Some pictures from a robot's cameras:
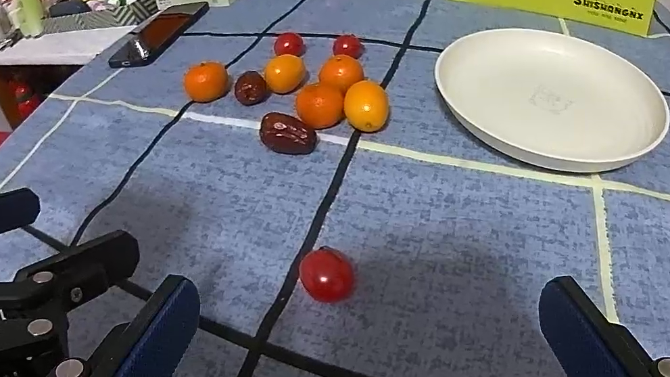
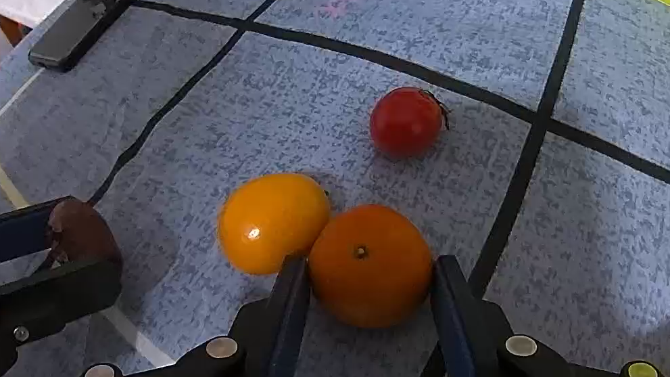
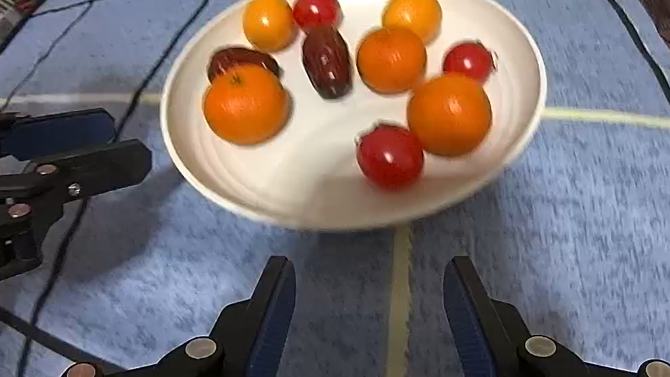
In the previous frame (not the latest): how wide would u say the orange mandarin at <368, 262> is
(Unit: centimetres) The real width of the orange mandarin at <368, 262> is roughly 3.5 centimetres.
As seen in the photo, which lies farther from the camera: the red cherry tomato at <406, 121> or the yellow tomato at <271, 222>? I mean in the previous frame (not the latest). Looking at the red cherry tomato at <406, 121> and the yellow tomato at <271, 222>, the one further back is the red cherry tomato.
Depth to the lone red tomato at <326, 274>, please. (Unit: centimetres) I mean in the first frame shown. Seen from the camera, the lone red tomato at <326, 274> lies at a depth of 19.4 centimetres.
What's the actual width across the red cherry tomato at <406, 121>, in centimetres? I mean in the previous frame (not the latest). The physical width of the red cherry tomato at <406, 121> comes out to 3.0 centimetres.
